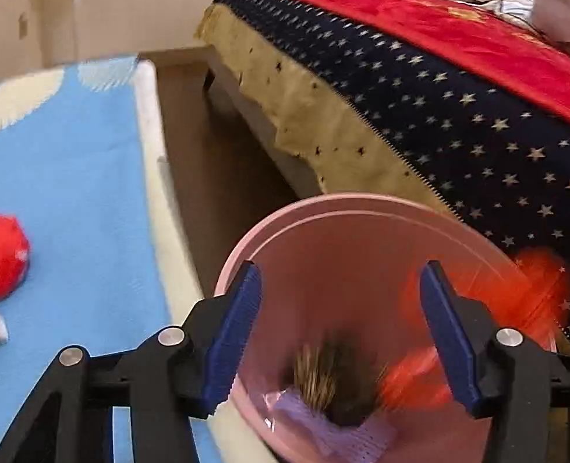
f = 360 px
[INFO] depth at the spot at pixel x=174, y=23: 1311mm
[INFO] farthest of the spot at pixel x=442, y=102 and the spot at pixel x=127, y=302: the spot at pixel x=442, y=102
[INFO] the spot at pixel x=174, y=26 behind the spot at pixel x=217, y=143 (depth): 288mm
